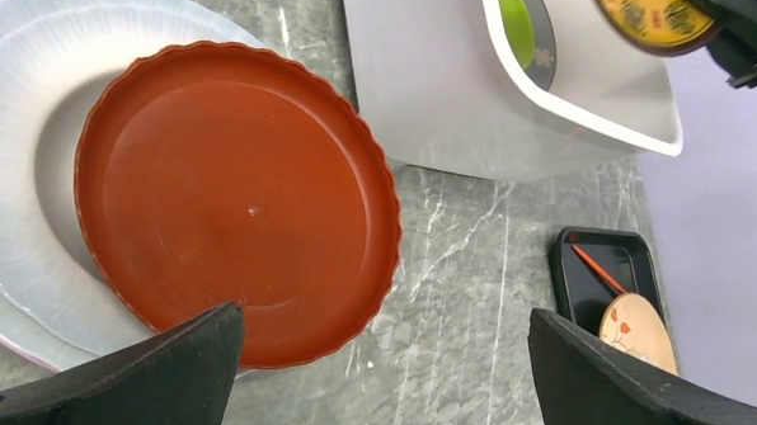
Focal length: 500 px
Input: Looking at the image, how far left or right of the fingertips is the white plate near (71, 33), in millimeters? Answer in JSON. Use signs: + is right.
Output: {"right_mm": -149}
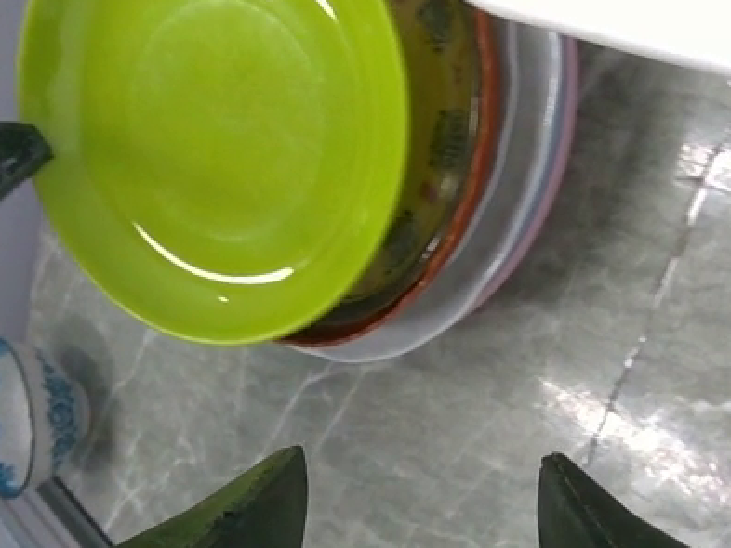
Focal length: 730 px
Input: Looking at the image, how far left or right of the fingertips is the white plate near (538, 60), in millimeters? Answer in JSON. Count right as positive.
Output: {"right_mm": 34}
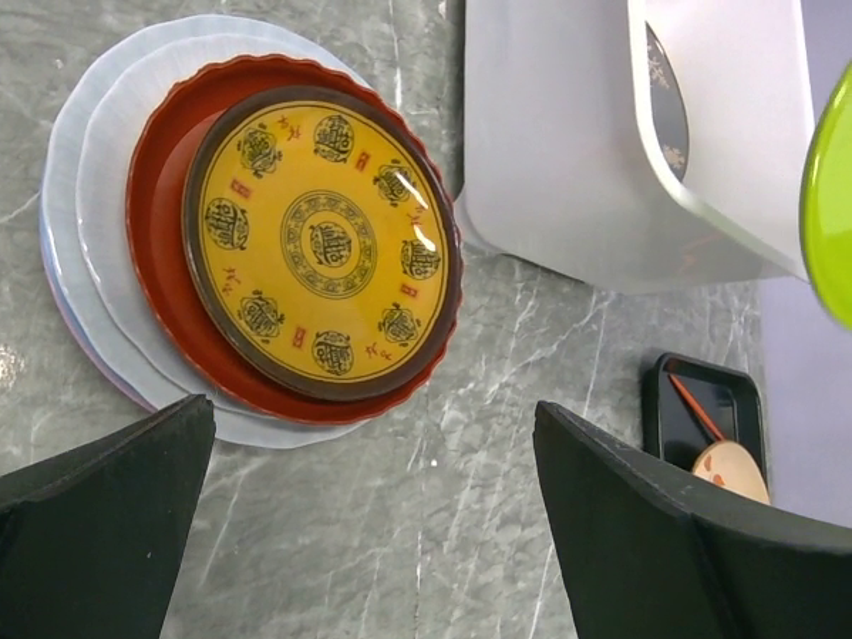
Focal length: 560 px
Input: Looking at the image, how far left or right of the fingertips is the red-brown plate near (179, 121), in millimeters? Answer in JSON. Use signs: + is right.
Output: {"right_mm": -87}
